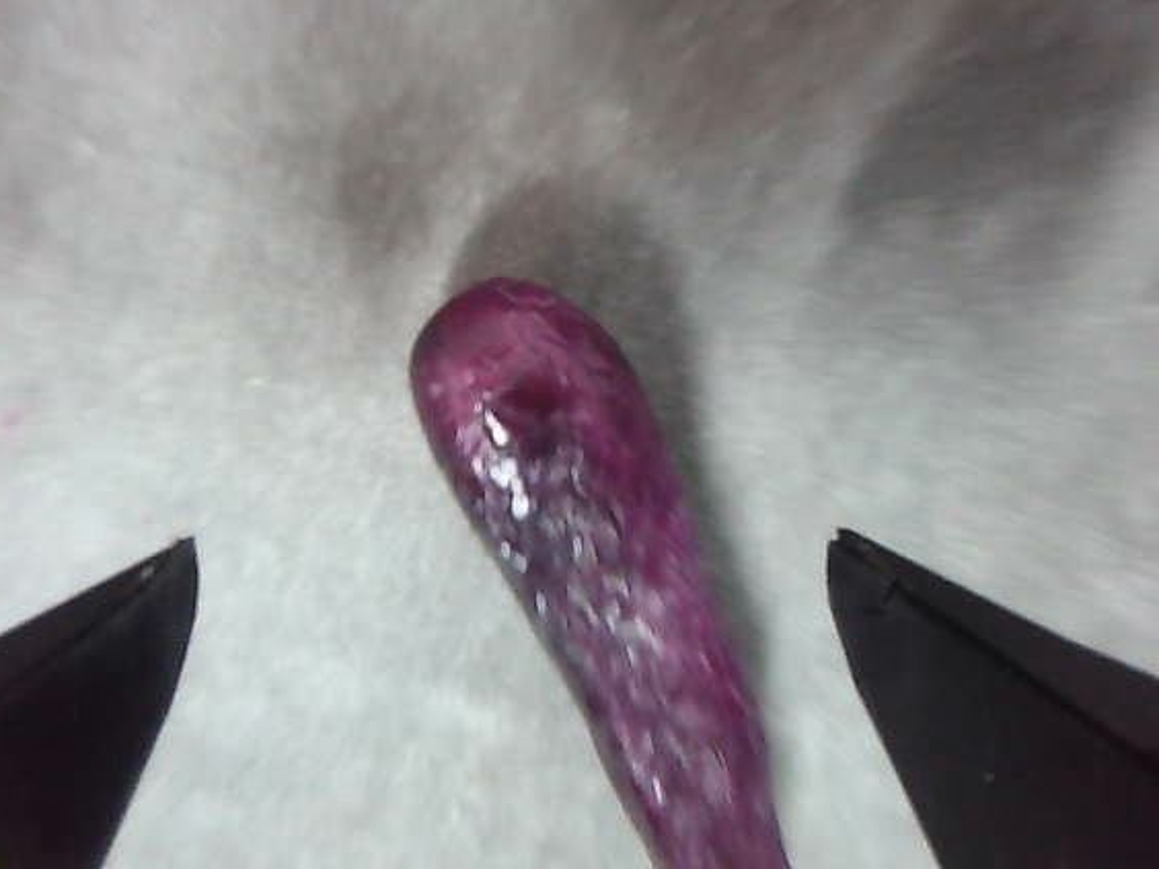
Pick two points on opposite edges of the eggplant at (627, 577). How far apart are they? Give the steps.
Real size: about 3.4 cm
Opposite edges: (533, 624), (696, 543)
Apparent size = sqrt((696 - 533)^2 + (624 - 543)^2) = 182 px
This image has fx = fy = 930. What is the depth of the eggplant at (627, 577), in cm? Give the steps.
Depth = focal length * real size / apparent size = 930 * 3.4 / 182 = 17.4 cm
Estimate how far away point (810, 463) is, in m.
0.20
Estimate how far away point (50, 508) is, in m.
0.18
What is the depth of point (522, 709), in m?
0.21
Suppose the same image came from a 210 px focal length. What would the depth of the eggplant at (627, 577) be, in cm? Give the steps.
Depth = focal length * real size / apparent size = 210 * 3.4 / 182 = 3.9 cm
